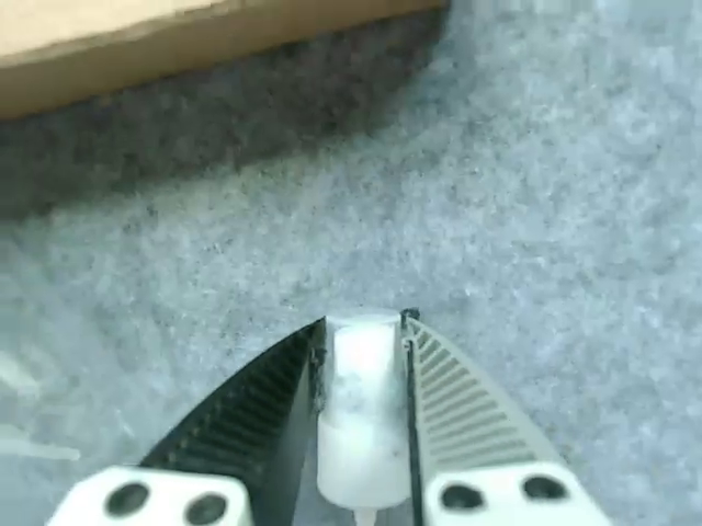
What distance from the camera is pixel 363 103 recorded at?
0.365 feet

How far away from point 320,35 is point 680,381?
0.12 metres

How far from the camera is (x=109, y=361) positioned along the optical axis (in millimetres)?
121

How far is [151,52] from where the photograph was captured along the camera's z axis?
0.08 metres

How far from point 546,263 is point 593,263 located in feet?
0.04

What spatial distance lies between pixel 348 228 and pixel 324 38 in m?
0.04

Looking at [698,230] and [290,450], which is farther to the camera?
[698,230]

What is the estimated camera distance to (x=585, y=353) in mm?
126

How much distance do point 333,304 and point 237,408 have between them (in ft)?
0.11

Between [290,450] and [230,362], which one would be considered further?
[230,362]

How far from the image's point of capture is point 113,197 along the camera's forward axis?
0.11 meters

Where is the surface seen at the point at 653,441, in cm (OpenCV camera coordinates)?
(8.1, 4.7, 13.2)

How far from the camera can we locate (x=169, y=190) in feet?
0.37

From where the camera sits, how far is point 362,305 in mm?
120

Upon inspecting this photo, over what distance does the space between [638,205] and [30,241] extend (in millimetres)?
143

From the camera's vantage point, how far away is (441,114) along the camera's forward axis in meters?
0.11

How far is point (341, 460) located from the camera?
0.375 feet

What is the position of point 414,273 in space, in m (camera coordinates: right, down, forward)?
(0.015, 0.002, 0.119)

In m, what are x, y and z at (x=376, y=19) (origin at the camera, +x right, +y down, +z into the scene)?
(0.006, -0.052, 0.106)

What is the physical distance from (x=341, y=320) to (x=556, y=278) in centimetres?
5.4
